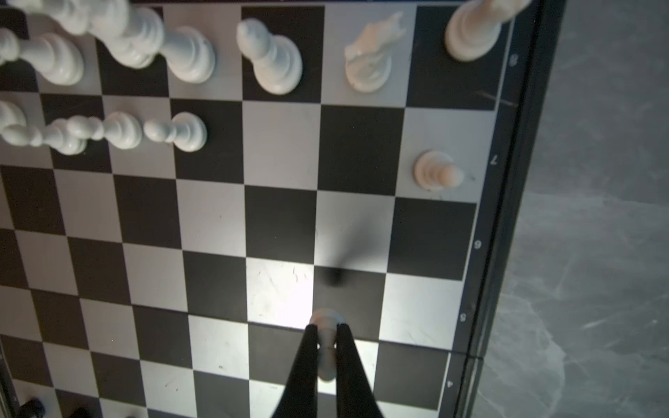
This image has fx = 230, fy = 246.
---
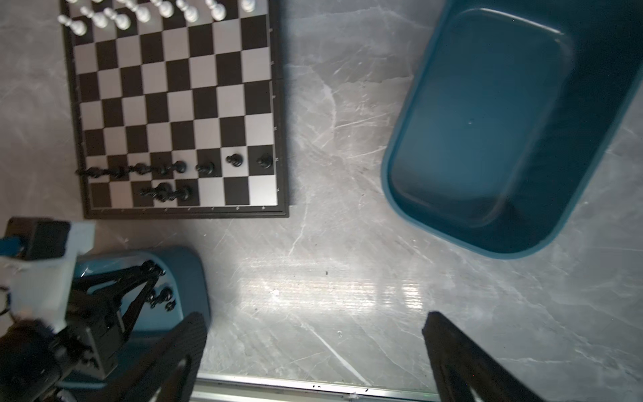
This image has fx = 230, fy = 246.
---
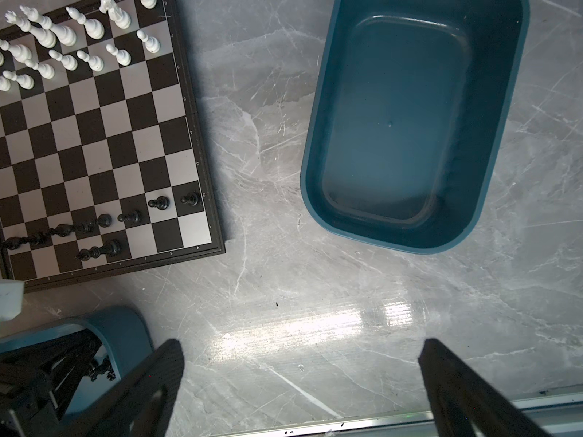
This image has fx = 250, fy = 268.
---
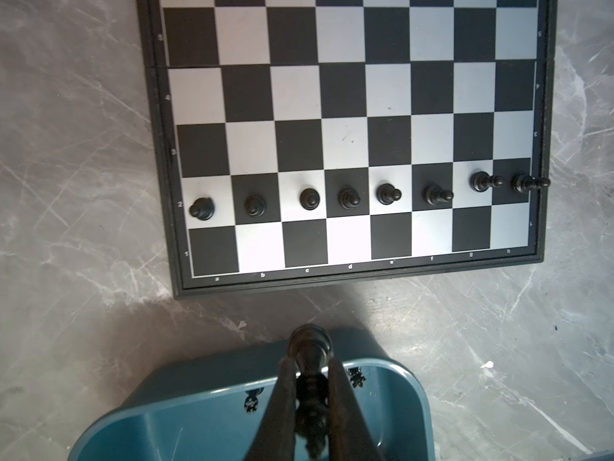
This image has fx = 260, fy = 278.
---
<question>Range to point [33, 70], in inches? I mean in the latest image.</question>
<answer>Roughly 7.7 inches</answer>
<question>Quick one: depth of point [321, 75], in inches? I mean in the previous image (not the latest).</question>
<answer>Roughly 8.7 inches</answer>
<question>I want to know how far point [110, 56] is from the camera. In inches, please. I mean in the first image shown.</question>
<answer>Roughly 4.2 inches</answer>
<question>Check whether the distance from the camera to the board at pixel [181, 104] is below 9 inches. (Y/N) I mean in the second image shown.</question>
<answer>N</answer>
